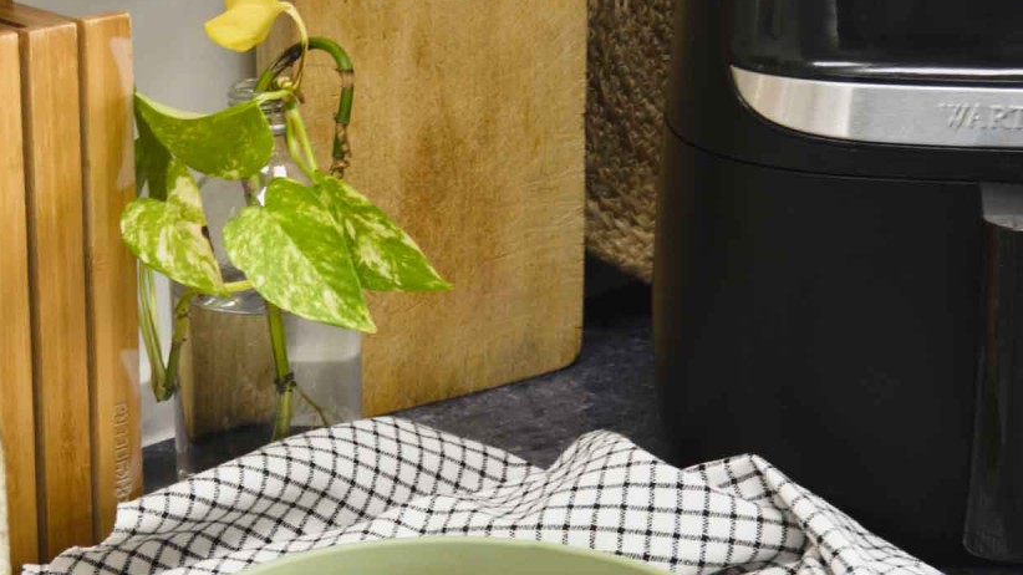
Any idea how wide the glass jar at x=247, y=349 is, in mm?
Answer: 76 millimeters
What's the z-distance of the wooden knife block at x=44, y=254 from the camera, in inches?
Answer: 47.1 inches
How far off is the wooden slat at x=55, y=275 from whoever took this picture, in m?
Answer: 1.205 meters
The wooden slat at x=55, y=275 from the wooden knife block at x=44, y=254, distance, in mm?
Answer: 12 millimeters
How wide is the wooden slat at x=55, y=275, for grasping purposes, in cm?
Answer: 2.1 centimeters
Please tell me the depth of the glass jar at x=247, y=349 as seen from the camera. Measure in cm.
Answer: 131.4 centimeters
